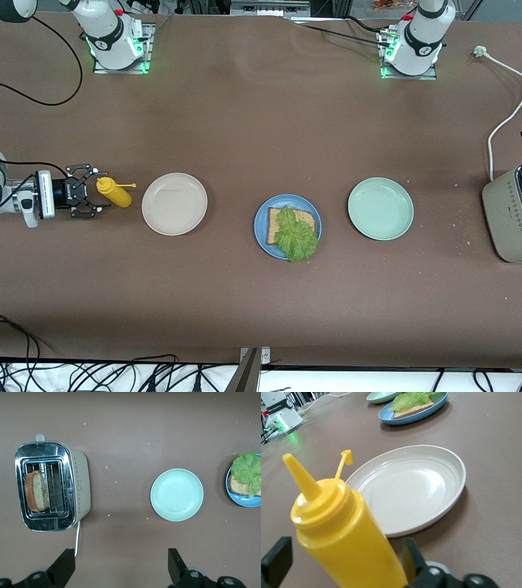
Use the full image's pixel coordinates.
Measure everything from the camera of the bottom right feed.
The scene depth at the yellow mustard bottle @ column 346, row 542 is 11 centimeters.
